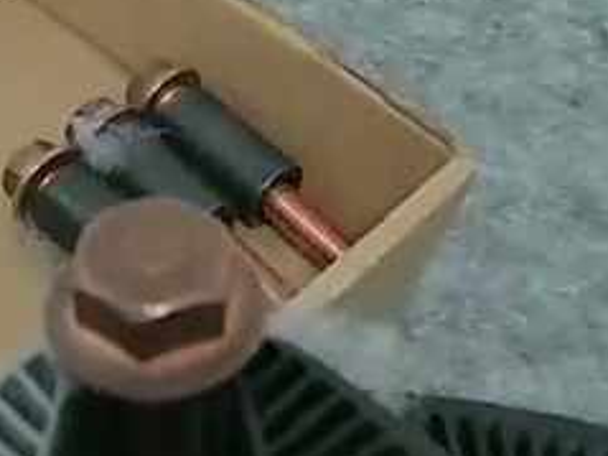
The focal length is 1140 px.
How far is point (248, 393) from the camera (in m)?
0.109
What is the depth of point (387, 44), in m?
0.318
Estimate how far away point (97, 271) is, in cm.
10.7
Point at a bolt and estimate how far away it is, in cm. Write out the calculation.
Position in the image: (158, 294)
Opposite edges: (109, 394), (212, 218)
Apparent span = √((212 - 109)² + (394 - 218)²) = 204 px
True span ≈ 1.9 cm
Distance = focal length × true span / apparent span = 1140 × 1.9 / 204 = 10.6 cm
